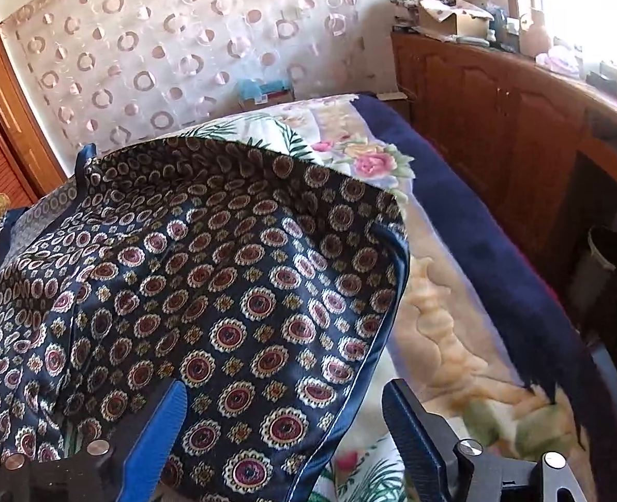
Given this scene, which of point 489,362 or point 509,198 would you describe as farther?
point 509,198

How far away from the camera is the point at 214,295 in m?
0.158

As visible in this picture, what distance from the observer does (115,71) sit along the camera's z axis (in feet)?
5.017

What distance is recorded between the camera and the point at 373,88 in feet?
6.162

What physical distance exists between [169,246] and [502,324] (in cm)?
40.7

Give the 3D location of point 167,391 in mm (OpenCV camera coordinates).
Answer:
(-46, 44, 89)

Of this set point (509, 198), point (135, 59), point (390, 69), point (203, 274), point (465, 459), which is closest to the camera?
point (465, 459)

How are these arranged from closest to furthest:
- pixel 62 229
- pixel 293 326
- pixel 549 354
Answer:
pixel 293 326, pixel 62 229, pixel 549 354

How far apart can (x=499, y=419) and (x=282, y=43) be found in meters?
2.034

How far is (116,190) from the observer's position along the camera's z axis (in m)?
0.273

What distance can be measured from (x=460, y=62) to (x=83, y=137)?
2300 mm

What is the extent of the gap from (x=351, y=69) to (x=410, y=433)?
6.927 feet

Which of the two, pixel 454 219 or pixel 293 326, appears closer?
pixel 293 326

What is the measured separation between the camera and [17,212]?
1.136ft

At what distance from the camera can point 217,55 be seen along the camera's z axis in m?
1.646

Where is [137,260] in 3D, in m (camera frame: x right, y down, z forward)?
(-0.109, 0.003, 0.184)

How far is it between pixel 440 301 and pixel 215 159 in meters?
0.345

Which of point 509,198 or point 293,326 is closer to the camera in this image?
point 293,326

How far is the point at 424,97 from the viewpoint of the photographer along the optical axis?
1.594 meters

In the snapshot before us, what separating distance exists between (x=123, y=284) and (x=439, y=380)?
341mm

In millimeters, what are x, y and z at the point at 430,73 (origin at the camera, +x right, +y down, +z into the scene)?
(651, -964, 1428)

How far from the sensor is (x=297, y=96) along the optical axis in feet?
6.130

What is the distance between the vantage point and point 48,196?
1.060ft
